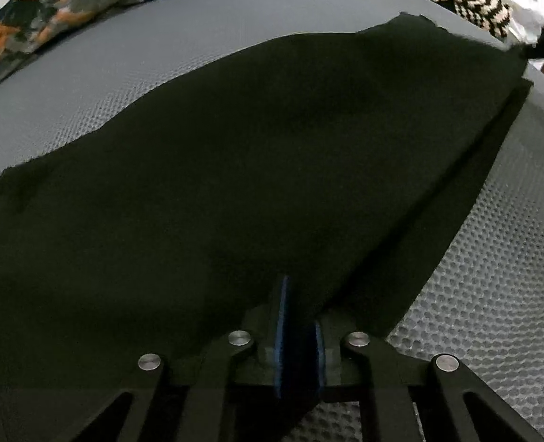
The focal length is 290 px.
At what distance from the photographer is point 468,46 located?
0.785 feet

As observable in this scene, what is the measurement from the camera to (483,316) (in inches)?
4.36

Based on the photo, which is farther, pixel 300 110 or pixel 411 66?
pixel 411 66

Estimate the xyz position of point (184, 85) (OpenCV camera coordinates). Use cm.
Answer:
(-6.7, -10.0, 19.4)

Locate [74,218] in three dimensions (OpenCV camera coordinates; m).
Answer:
(-0.116, 0.000, 0.141)

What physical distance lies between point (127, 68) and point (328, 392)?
297mm

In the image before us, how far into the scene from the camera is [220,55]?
0.755ft

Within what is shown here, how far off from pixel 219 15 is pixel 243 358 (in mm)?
367

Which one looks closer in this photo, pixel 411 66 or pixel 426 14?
pixel 411 66

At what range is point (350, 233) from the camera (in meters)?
0.13

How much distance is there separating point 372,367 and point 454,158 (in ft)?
0.50

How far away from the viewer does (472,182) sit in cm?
15.4

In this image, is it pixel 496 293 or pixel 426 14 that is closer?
pixel 496 293

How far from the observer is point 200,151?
0.16m

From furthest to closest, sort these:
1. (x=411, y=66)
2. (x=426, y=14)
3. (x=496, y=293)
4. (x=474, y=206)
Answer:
(x=426, y=14), (x=411, y=66), (x=474, y=206), (x=496, y=293)

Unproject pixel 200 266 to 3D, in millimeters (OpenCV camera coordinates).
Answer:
(-32, 21, 129)

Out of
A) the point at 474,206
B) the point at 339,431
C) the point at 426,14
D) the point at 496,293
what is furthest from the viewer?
the point at 426,14

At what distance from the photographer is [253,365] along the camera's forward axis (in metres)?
0.07

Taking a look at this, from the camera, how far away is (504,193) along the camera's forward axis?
14.9 centimetres

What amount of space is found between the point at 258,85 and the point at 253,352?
0.18 metres

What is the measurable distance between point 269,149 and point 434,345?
0.440ft

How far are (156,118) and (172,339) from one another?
0.462 feet

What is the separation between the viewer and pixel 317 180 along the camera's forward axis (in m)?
0.15
